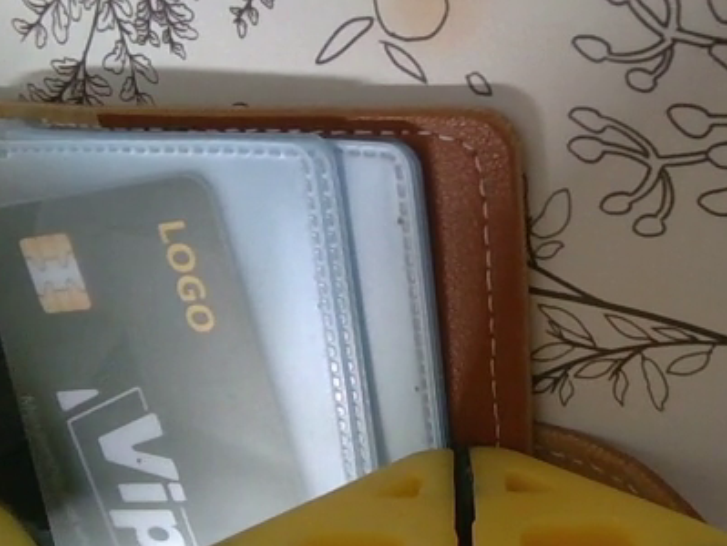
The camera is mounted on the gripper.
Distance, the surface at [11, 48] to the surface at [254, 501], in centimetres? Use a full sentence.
Between the surface at [11, 48] and the surface at [254, 501], the distance is 8 centimetres.
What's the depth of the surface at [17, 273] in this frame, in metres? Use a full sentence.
In this image, the depth of the surface at [17, 273] is roughly 0.11 metres.
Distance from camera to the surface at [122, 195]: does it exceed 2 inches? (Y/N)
Y.
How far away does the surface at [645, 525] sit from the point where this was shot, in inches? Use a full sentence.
The surface at [645, 525] lies at roughly 3 inches from the camera.
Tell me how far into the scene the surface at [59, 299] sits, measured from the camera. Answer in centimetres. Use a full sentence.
The estimated depth of the surface at [59, 299] from the camera is 11 centimetres.
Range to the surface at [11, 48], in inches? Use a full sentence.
Measured from the camera, the surface at [11, 48] is 4 inches away.
